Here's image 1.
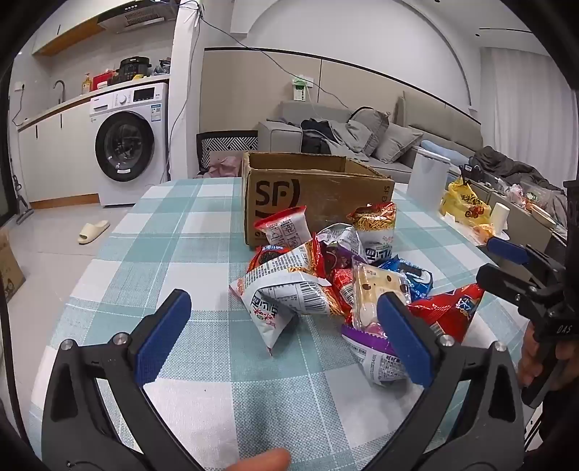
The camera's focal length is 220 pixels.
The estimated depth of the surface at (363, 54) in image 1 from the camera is 1.77 m.
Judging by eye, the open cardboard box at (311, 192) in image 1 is 0.33 m from the camera.
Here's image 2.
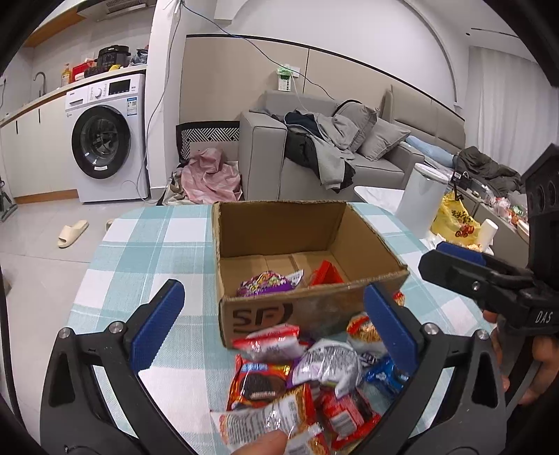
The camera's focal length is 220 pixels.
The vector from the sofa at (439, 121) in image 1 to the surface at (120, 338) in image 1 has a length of 3.50 m.
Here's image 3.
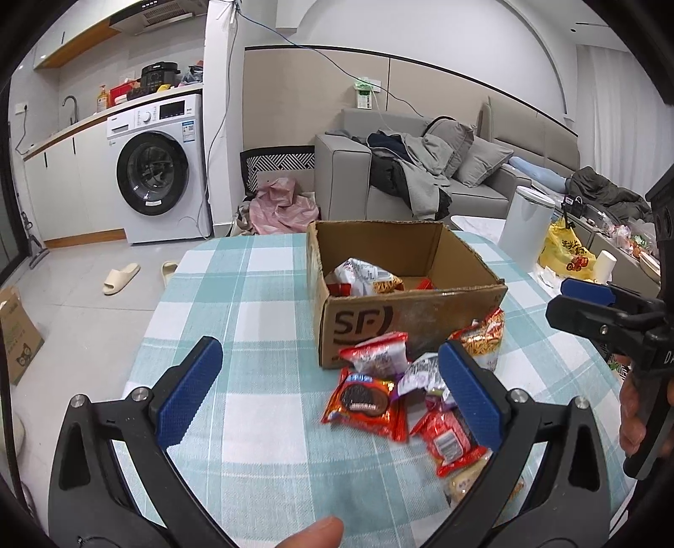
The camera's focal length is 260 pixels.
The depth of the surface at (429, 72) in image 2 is 1.86 m.
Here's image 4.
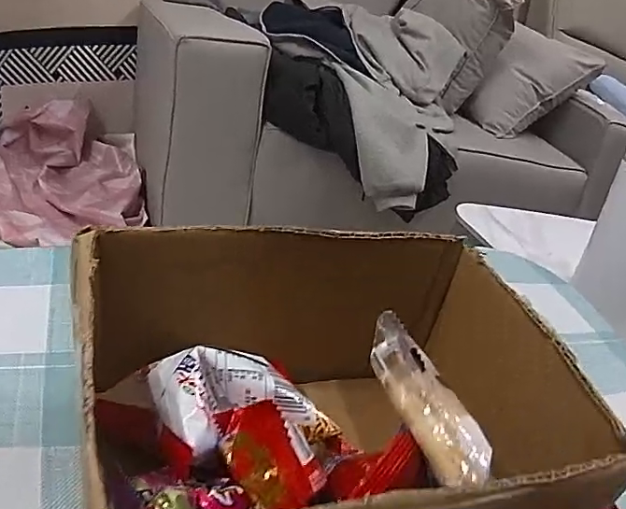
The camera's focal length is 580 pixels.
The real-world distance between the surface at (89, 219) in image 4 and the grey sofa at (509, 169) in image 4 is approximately 1.31 m.
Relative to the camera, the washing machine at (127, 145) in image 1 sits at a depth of 1.38 m.
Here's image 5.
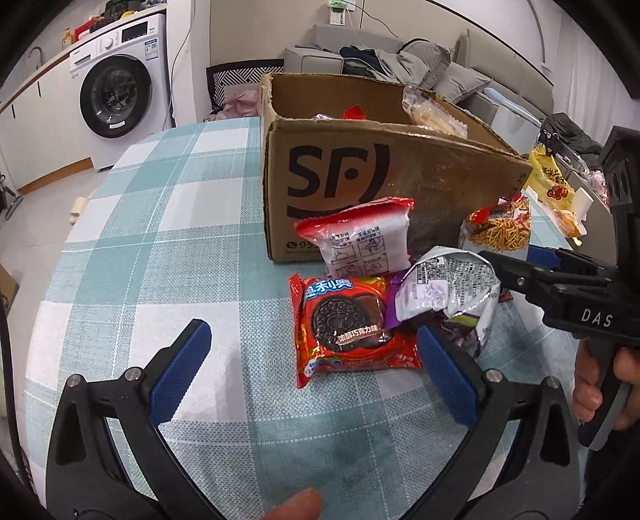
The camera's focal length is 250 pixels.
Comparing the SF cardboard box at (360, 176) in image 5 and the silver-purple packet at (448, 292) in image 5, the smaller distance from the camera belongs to the silver-purple packet.
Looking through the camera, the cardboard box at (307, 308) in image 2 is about 0.22 m away.
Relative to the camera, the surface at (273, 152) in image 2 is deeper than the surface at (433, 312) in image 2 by 1.13 m.
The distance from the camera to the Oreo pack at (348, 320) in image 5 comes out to 0.15 m.
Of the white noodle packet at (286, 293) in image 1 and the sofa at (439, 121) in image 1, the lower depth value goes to the white noodle packet.
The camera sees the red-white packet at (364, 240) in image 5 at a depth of 0.16 m.
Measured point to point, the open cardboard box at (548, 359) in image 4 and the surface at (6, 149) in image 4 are 1.87 m apart.
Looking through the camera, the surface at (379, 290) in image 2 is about 0.10 m away.
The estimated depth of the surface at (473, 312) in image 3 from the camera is 0.30 m.
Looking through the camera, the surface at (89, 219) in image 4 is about 1.68 m away.
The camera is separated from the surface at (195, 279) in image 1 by 0.29 m.
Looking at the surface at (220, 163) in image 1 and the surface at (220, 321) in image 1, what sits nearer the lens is the surface at (220, 321) in image 1.
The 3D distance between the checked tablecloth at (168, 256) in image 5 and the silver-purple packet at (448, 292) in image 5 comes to 0.23 m.
